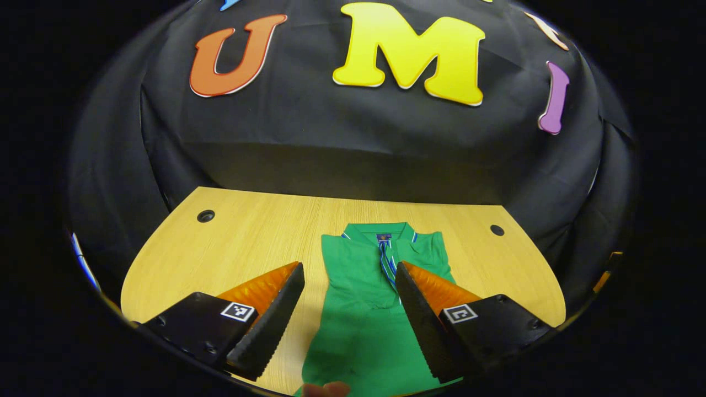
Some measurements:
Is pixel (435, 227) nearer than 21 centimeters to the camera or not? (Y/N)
N

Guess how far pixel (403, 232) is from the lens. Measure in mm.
around 362 millimeters

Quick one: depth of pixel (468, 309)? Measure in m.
around 0.054 meters

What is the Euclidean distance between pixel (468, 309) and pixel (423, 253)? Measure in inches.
around 11.3 inches

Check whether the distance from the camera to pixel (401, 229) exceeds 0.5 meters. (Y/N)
N

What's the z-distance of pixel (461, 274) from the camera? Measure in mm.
around 274 millimeters

